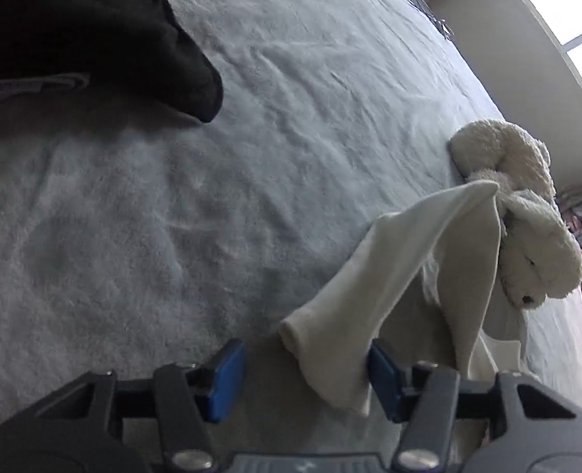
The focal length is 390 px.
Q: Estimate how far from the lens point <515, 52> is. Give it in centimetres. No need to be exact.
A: 192 cm
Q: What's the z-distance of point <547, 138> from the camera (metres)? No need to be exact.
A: 2.01 m
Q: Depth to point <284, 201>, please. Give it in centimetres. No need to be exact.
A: 21 cm
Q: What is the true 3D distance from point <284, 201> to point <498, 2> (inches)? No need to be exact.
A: 99 in
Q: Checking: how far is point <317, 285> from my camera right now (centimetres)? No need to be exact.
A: 20 cm
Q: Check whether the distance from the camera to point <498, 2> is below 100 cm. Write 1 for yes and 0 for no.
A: 0
